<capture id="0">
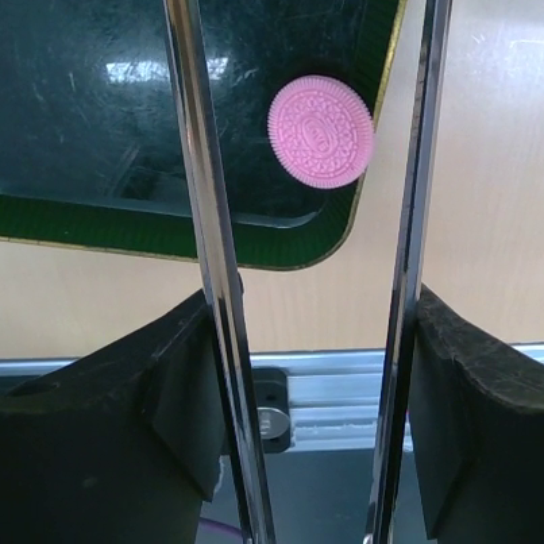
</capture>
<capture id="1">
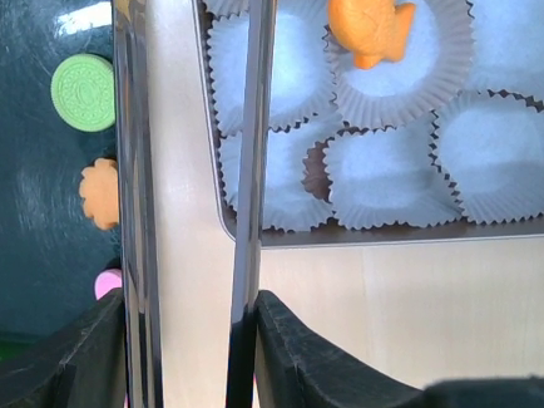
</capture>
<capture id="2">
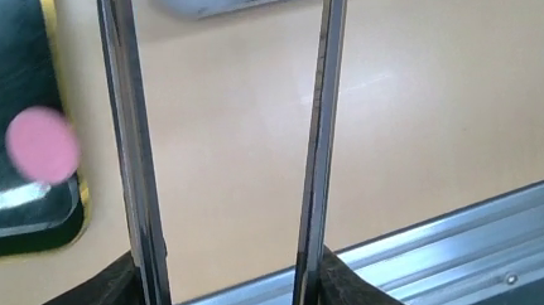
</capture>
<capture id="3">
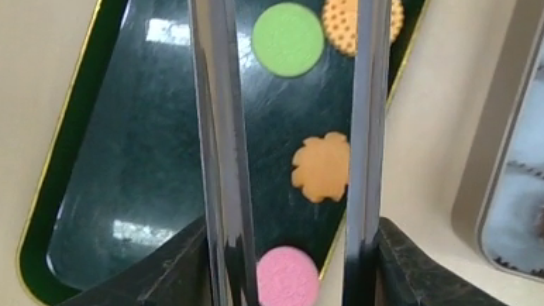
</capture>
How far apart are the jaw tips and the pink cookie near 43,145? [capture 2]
approx. 6.9 inches
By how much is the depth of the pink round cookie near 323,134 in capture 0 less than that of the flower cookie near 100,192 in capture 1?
3.7 inches
